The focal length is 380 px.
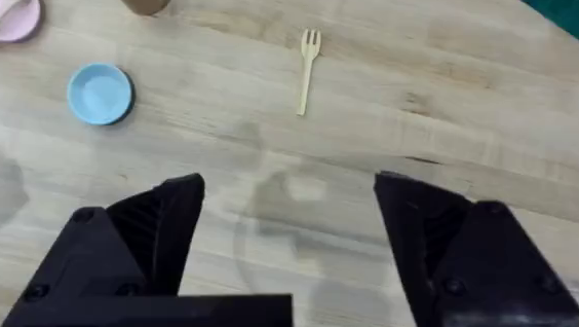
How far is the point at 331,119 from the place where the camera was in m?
0.49

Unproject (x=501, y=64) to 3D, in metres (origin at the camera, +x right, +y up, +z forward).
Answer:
(0.283, 0.133, 0.502)

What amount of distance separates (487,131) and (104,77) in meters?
0.50

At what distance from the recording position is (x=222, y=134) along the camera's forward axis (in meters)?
0.49

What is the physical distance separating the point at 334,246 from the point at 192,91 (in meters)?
0.27

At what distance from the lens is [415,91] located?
49.6cm

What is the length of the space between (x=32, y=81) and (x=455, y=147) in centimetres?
55.5

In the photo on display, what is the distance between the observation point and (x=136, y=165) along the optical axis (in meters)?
0.48

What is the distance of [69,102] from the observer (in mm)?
476

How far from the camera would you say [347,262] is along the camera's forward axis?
1.614 feet

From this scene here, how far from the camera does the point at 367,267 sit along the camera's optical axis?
0.49 metres

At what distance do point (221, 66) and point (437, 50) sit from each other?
0.942 ft

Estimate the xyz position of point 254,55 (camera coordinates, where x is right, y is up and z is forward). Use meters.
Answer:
(-0.046, 0.142, 0.488)

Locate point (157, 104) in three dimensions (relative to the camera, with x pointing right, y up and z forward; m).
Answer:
(-0.170, 0.076, 0.482)

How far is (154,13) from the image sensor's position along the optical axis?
0.48 metres

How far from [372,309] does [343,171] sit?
0.601 ft

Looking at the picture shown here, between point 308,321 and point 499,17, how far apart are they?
476mm

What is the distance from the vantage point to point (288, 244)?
48.9 cm
